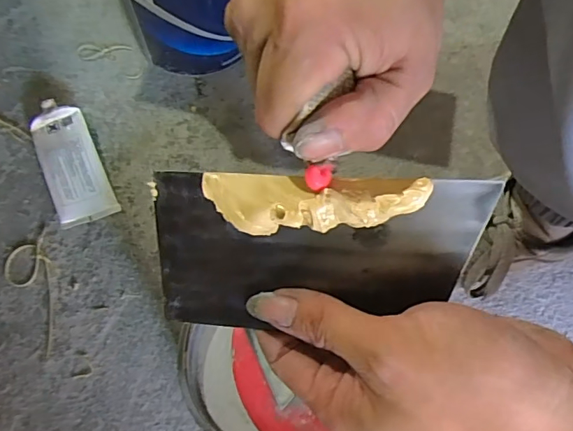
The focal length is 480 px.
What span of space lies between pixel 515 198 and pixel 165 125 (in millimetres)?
352

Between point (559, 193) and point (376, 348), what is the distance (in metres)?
0.226

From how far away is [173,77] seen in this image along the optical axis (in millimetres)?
542

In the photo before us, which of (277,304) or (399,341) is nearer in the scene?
(399,341)

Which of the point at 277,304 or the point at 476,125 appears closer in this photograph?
the point at 277,304

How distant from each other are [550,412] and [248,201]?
0.133 metres

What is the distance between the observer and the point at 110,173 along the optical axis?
0.502m

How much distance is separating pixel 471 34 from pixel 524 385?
20.25 inches

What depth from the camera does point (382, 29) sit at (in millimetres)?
172

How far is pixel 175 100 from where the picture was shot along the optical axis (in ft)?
1.756

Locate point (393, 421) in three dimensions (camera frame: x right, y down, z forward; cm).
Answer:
(3.9, 7.5, 17.7)

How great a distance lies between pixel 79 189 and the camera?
48.5 cm

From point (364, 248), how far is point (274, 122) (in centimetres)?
6.7

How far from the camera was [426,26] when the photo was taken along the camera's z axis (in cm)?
18.1

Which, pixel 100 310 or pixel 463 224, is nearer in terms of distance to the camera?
pixel 463 224

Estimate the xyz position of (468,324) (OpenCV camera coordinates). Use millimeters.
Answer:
(65, 39, 172)

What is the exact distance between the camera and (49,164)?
1.595 feet

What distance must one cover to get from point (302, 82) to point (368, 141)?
0.035m

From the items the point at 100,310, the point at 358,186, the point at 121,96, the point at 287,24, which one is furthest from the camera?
the point at 121,96

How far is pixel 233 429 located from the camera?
0.345m

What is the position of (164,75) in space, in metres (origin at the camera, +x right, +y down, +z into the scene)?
(-0.136, -0.156, 0.542)

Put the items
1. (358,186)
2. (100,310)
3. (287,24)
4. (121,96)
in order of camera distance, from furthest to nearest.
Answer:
(121,96)
(100,310)
(358,186)
(287,24)
